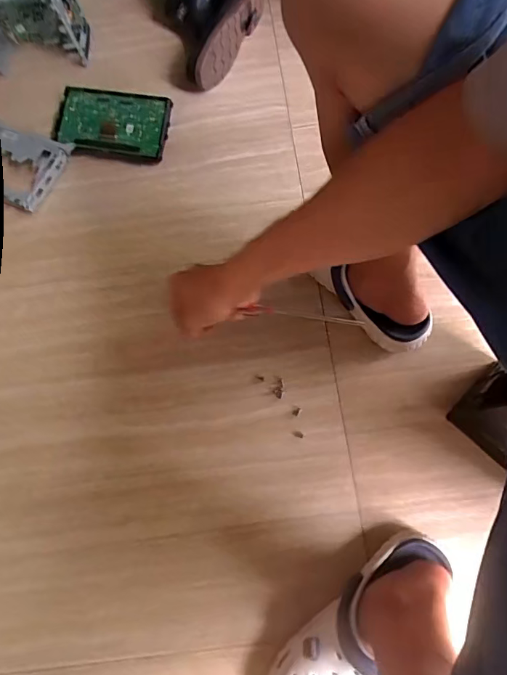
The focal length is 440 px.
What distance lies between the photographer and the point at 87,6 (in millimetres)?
795

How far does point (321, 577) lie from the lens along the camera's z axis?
0.568 meters

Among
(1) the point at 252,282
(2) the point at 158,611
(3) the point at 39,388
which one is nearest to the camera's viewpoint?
(1) the point at 252,282

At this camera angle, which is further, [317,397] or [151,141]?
[151,141]

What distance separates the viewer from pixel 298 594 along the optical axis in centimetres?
56.6

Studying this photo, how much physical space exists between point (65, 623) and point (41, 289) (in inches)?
18.75

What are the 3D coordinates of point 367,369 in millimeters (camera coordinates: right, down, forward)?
(167, 46, 652)

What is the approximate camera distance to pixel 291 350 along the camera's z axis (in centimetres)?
66.7

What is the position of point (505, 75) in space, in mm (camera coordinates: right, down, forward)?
(141, -146, 248)

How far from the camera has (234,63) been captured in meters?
0.766

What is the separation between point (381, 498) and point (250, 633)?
0.241 metres

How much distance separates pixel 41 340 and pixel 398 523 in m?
0.586

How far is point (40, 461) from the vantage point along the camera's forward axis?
2.118 ft

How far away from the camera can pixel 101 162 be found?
759 mm

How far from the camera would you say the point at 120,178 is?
0.747 meters

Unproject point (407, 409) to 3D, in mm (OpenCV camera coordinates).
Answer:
(222, 105, 642)

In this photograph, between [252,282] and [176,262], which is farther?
[176,262]

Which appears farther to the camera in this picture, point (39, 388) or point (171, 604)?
point (39, 388)

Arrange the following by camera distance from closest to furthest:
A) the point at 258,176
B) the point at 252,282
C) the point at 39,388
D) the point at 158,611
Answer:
1. the point at 252,282
2. the point at 158,611
3. the point at 39,388
4. the point at 258,176

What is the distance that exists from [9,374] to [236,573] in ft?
1.465

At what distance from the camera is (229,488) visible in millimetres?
615

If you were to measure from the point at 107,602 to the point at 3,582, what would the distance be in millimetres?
147
